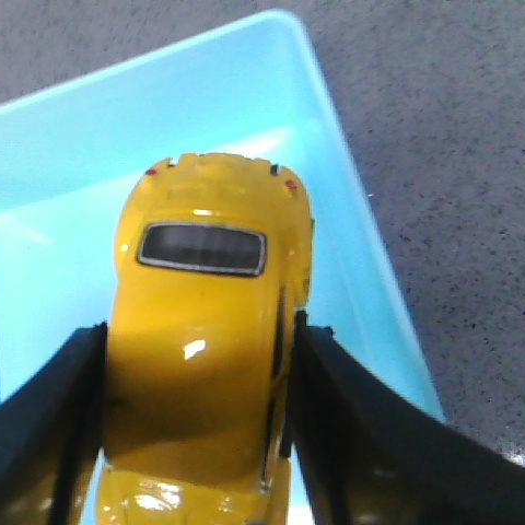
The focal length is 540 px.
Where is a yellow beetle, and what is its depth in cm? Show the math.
Pixel: (214, 230)
Edges: (108, 334), (290, 348)
Apparent size = sqrt((290 - 108)^2 + (348 - 334)^2) = 183 px
Physical size ≈ 3.7 cm
Depth = focal length * physical size / apparent size = 540 * 3.7 / 183 = 10.9 cm
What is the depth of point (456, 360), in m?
0.281
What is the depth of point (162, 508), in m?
0.104
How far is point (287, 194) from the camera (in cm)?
12.2
